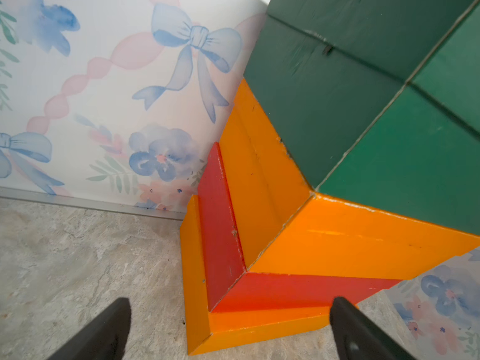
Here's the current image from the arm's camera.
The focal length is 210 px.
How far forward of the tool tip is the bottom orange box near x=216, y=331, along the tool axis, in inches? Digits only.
4.3
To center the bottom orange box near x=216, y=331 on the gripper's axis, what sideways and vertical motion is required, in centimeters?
left by 2.2, then down by 20.7
